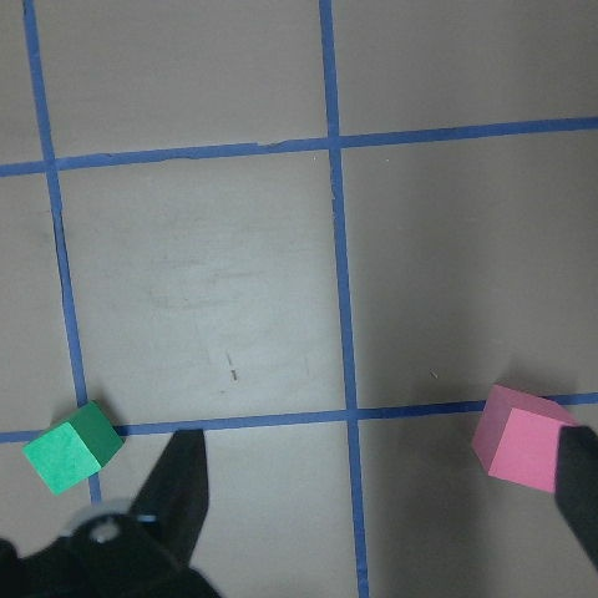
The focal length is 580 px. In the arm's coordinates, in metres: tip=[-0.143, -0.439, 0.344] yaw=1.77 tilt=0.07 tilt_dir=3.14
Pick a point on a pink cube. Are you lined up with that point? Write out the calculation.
Pink cube: at (516, 441)
Where the gripper would land: (356, 288)
Gap right in the picture ~ 0.124 m
Gap up in the picture ~ -0.116 m
Picture right, in the arm's axes = (cos(yaw), sin(yaw)) = (cos(1.77), sin(1.77)) = (-0.198, 0.980)
Picture up, in the arm's axes = (-sin(yaw), cos(yaw)) = (-0.980, -0.198)
Move = gap right * picture right + gap up * picture up = 0.124 * (-0.198, 0.980) + (-0.116) * (-0.980, -0.198) = (0.089, 0.144) m
New position = tip + move = (-0.143, -0.439) + (0.089, 0.144) = (-0.054, -0.295) m
Distance to move = sqrt(0.089**2 + 0.144**2) = 0.169 m
Lined up (within 0.02 m)? 0.169 >= 0.02, so no
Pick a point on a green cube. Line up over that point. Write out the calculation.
Green cube: at (81, 442)
Where the gripper would land: (356, 288)
Gap right in the picture ~ -0.224 m
Gap up in the picture ~ -0.117 m
Picture right, in the arm's axes = (cos(yaw), sin(yaw)) = (cos(1.77), sin(1.77)) = (-0.198, 0.980)
Picture up, in the arm's axes = (-sin(yaw), cos(yaw)) = (-0.980, -0.198)
Move = gap right * picture right + gap up * picture up = -0.224 * (-0.198, 0.980) + (-0.117) * (-0.980, -0.198) = (0.159, -0.196) m
New position = tip + move = (-0.143, -0.439) + (0.159, -0.196) = (0.016, -0.635) m
Distance to move = sqrt(0.159**2 + (-0.196)**2) = 0.252 m
Lined up before the move (within 0.02 m)? 0.252 >= 0.02, so no
